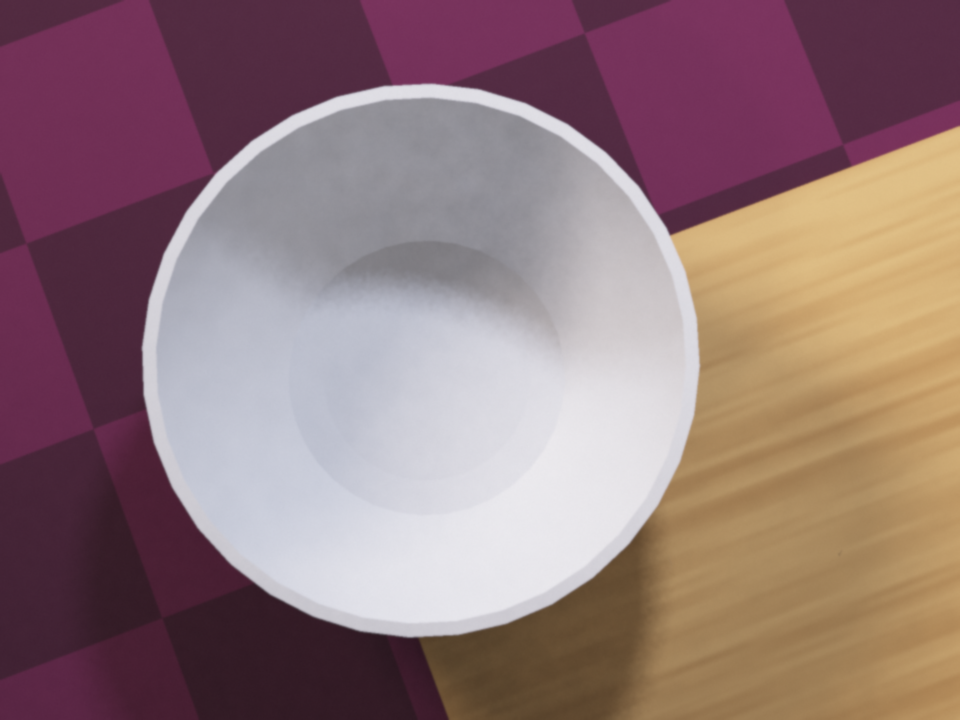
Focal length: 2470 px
- How far is the bowl @ [420, 360] from me, looking through this camera?
A) 0.589 m B) 1.093 m C) 2.028 m D) 0.317 m
- A
- Could you estimate how far the point at [446, 97] is from the camera?
A) 1.098 m B) 0.782 m C) 0.557 m
- C
- What's the camera depth reading for the point at [243, 175]?
A) 0.892 m B) 0.558 m
- B
- How far apart, point to point, are the point at [0, 301] and the point at [243, 175]?
A) 0.133 m B) 0.078 m
- B
- What depth does the camera see the point at [278, 317] at?
A) 0.318 m B) 1.080 m C) 0.586 m
- C
- Please tell me the depth of the point at [0, 301] as seen from the camera.
A) 0.406 m B) 0.597 m
- B
- Give the depth of the point at [532, 223] relative to the camera.
A) 0.293 m B) 0.147 m C) 0.582 m D) 1.157 m
- C
